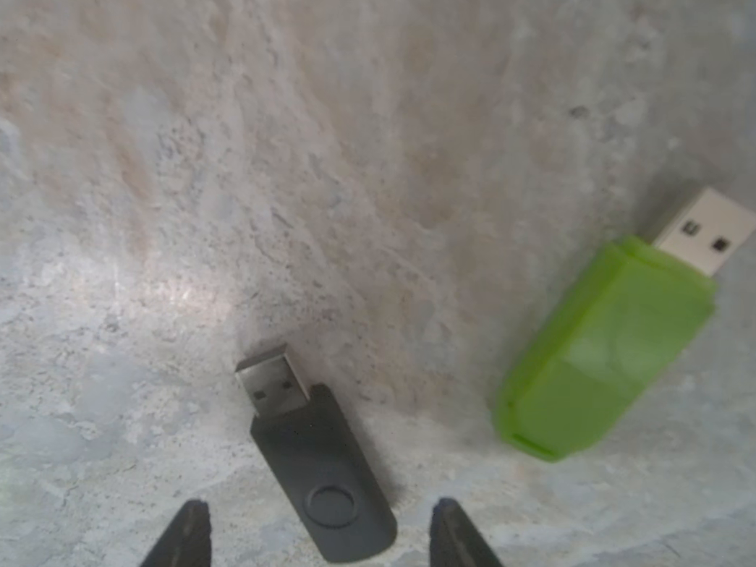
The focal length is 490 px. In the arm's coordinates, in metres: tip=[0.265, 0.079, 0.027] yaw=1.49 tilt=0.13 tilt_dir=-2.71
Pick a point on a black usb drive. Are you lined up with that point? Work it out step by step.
Black usb drive: at (325, 477)
Going straight down, the gripper lands at: (325, 469)
Error right in the image ≈ 0.000 m
Error up in the image ≈ -0.002 m
Image right, in the arm's axes = (cos(yaw), sin(yaw)) = (cos(1.49), sin(1.49)) = (0.081, 0.997)
Image up, in the arm's axes = (-sin(yaw), cos(yaw)) = (-0.997, 0.081)
Move = error right · image right + error up · image up = 0.000 · (0.081, 0.997) + (-0.002) · (-0.997, 0.081) = (0.002, 0.000) m
New position = tip + move = (0.265, 0.079) + (0.002, 0.000) = (0.267, 0.079) m
Length of the move = √(0.002² + 0.000²) = 0.002 m
Lined up (within 0.02 m)? 0.002 < 0.02, so yes
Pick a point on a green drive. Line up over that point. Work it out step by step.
Green drive: at (607, 354)
Going straight down, the gripper lands at: (325, 469)
Error right in the image ≈ 0.052 m
Error up in the image ≈ 0.032 m
Image right, in the arm's axes = (cos(yaw), sin(yaw)) = (cos(1.49), sin(1.49)) = (0.081, 0.997)
Image up, in the arm's axes = (-sin(yaw), cos(yaw)) = (-0.997, 0.081)
Move = error right · image right + error up · image up = 0.052 · (0.081, 0.997) + 0.032 · (-0.997, 0.081) = (-0.028, 0.054) m
New position = tip + move = (0.265, 0.079) + (-0.028, 0.054) = (0.237, 0.133) m
Length of the move = √((-0.028)² + 0.054²) = 0.061 m
Already lined up (within 0.02 m)? 0.061 ≥ 0.02, so no
